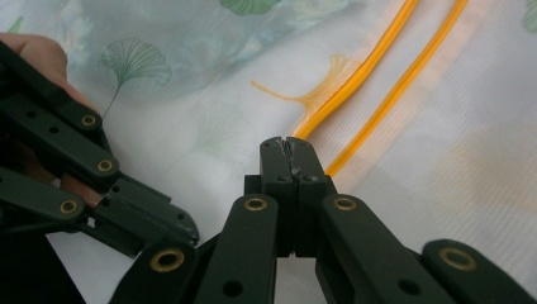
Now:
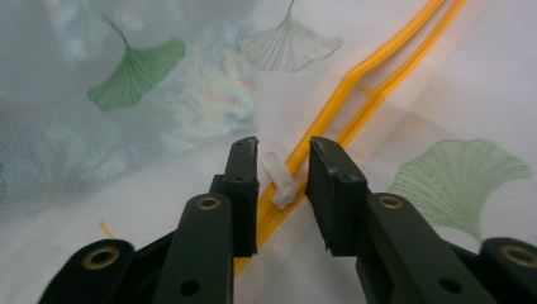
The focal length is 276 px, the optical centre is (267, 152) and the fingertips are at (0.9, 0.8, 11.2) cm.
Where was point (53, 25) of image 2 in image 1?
out of view
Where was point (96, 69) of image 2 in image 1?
out of view
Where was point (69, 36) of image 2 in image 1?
out of view
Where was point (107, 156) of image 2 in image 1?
[243, 44]
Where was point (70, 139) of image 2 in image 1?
[206, 43]
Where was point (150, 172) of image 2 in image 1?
[284, 47]
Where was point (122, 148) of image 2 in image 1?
[254, 37]
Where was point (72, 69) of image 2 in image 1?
out of view
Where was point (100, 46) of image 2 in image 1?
out of view
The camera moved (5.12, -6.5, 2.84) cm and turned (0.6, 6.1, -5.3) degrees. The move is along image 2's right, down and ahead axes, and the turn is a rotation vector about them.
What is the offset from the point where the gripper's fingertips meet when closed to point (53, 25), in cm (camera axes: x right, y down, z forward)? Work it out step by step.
Match in image 1: out of view, so can't triangulate
Depth: about 15.8 cm
Right of the camera: about -12.4 cm
Down from the camera: about -7.3 cm
From the fingertips = (right, down, depth) - fingertips = (-12.4, -7.3, 15.8) - (0.9, 0.8, 11.2) = (-13.3, -8.1, 4.6) cm
If I closed now, would that point be between the fingertips? no
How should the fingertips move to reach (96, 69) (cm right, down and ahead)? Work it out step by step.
Match in image 1: out of view, so can't triangulate
Depth: about 14.7 cm
Right of the camera = (x - centre x) * depth / focal length = (96 - 267) * 14.7 / 276 = -9.1 cm
Down from the camera = (y - centre y) * depth / focal length = (69 - 152) * 14.7 / 276 = -4.4 cm
From the fingertips = (right, down, depth) - fingertips = (-9.1, -4.4, 14.7) - (0.9, 0.8, 11.2) = (-10.0, -5.2, 3.5) cm
If I closed now, would that point be between the fingertips? no
